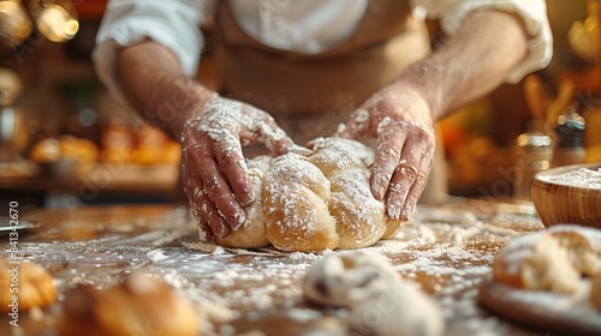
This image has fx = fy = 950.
<question>Checking: how far is the ball of dough @ [314, 201] from my camera right now, in metres? Just the number.</question>
<answer>1.09</answer>
<question>Straight-line distance, the surface at [422, 88] to the glass jar @ [530, 161], in metres? Just the number.</question>
<answer>0.41</answer>
<question>How far does the glass jar @ [530, 161] lie from the point of view of this shot, in metres? Just the number.</question>
<answer>1.58</answer>
